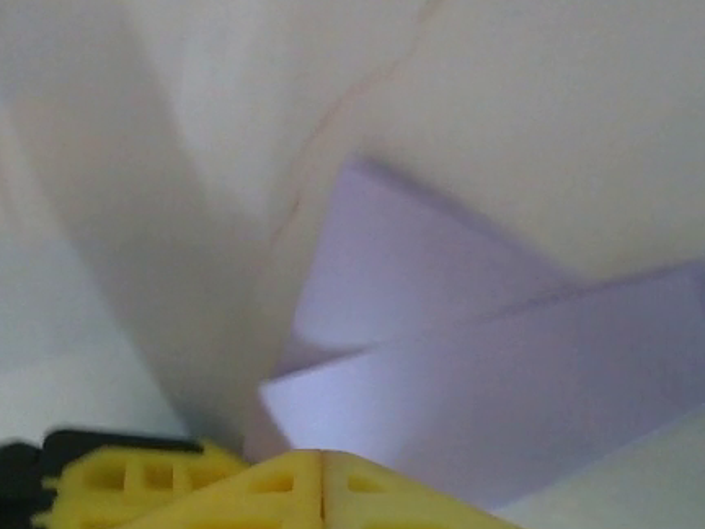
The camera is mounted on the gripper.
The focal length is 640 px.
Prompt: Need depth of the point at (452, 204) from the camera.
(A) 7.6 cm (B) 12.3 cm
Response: B

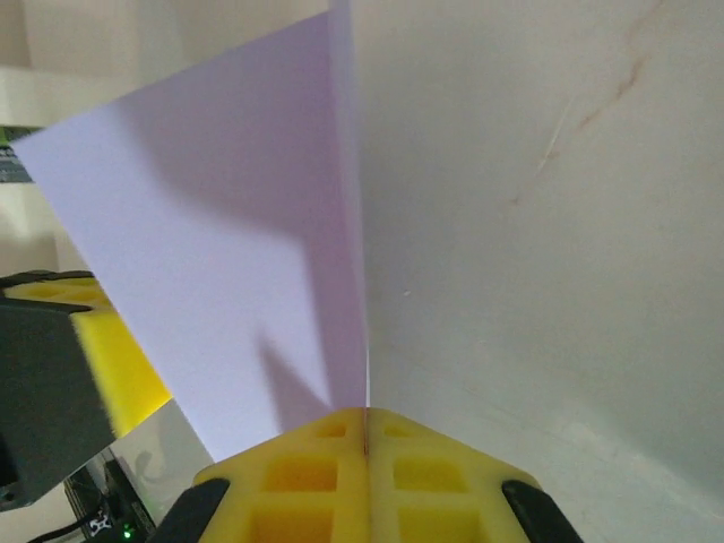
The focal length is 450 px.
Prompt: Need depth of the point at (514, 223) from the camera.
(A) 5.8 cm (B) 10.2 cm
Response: B

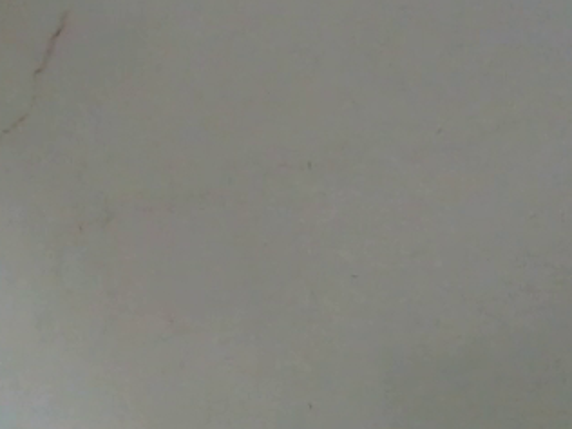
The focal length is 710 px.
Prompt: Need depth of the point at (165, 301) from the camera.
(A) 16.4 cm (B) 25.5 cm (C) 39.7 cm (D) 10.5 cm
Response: A

